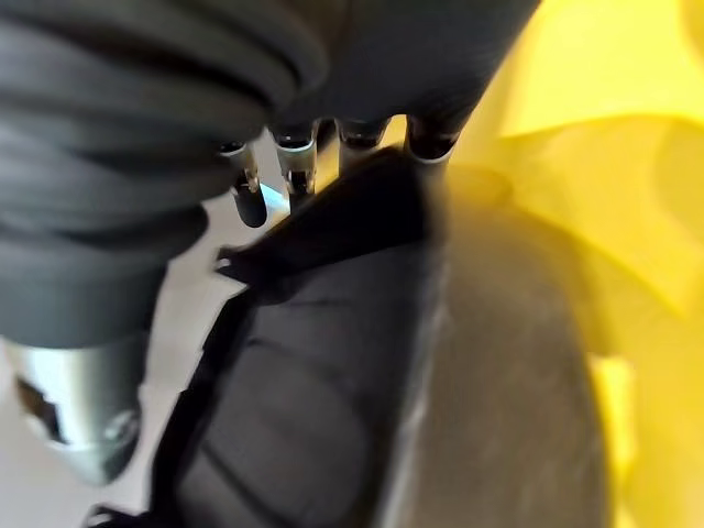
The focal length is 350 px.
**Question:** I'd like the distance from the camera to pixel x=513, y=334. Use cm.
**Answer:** 12.0

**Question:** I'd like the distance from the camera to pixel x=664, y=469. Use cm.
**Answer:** 15.1

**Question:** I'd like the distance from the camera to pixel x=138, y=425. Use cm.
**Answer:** 11.4

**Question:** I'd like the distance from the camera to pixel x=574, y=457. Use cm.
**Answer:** 11.8

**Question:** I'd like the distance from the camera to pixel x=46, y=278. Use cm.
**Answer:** 6.4

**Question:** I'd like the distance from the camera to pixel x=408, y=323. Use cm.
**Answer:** 9.9

